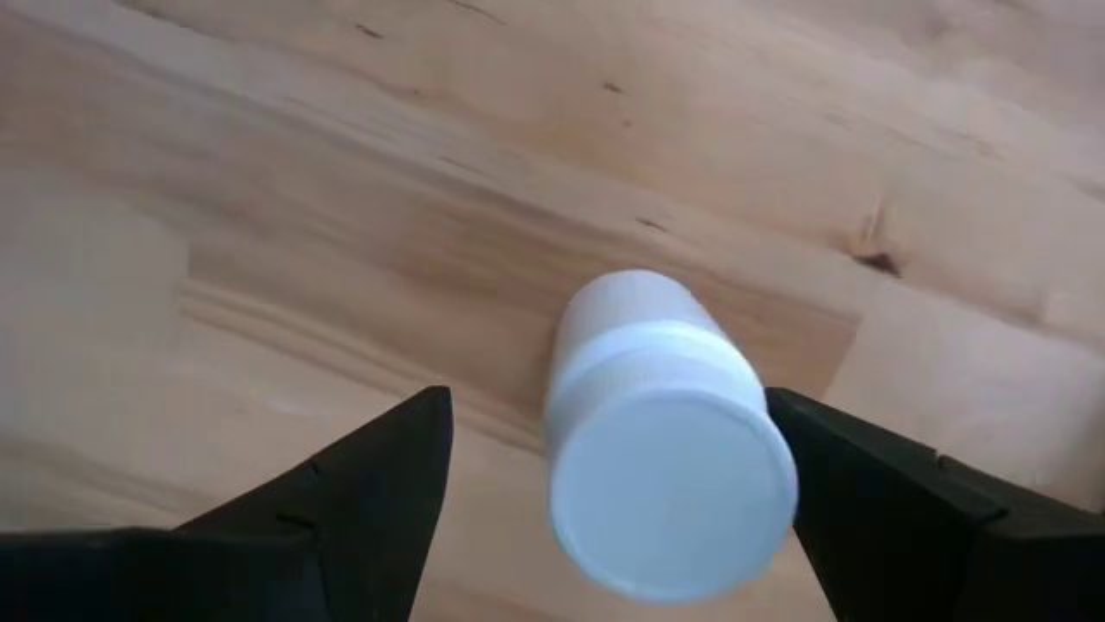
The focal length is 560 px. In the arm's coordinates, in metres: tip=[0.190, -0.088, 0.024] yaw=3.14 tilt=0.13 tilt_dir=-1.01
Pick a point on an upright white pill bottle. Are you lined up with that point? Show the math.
Upright white pill bottle: pixel (662, 458)
Going straight down, the gripper lands at: (617, 407)
Gap right in the picture ≈ 0.005 m
Gap up in the picture ≈ 0.009 m (measured in the arm's xy plane; from this camera angle, the point appears below the landing spot)
Picture right, in the arm's axes = (cos(yaw), sin(yaw)) = (cos(3.14), sin(3.14)) = (-1.000, 0.002)
Picture up, in the arm's axes = (-sin(yaw), cos(yaw)) = (-0.002, -1.000)
Move = gap right · picture right + gap up · picture up = 0.005 · (-1.000, 0.002) + 0.009 · (-0.002, -1.000) = (-0.005, -0.009) m
Target = tip + move = (0.190, -0.088) + (-0.005, -0.009) = (0.185, -0.097) m
Length of the move = √((-0.005)² + (-0.009)²) = 0.010 m
Lined up (within 0.02 m)? 0.010 < 0.02, so yes
